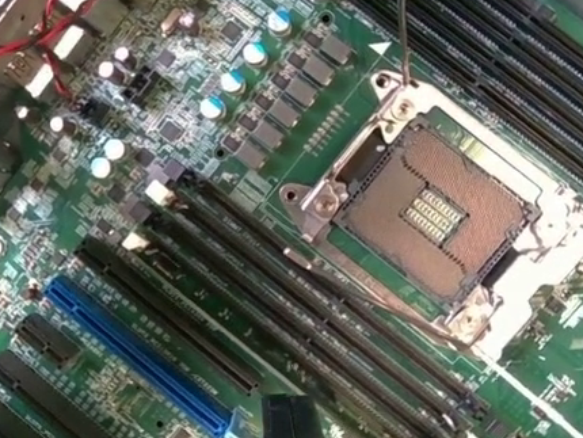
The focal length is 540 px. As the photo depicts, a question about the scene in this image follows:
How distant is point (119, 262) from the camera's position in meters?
0.207

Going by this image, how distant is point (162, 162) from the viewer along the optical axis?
0.212m

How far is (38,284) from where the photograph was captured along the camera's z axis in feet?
0.705

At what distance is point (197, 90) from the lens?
21.0cm

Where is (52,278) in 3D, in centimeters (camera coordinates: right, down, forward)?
(-10.0, 2.5, 21.4)

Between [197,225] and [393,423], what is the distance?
0.109m

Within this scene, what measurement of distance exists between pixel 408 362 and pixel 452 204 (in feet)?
0.209

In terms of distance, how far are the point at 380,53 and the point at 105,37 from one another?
110 millimetres

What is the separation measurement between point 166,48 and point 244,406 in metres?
0.148

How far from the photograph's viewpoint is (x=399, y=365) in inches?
8.43

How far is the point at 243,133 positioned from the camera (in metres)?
0.210

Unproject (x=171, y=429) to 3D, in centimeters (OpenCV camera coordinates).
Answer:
(-5.0, 8.7, 21.7)

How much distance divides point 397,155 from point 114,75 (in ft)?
0.373

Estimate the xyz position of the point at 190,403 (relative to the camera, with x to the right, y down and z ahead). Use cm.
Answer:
(-4.0, 7.2, 20.7)

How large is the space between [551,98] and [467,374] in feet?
0.360

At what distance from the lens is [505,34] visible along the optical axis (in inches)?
8.04

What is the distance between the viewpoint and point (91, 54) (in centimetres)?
20.9

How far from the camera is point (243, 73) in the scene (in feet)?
0.688
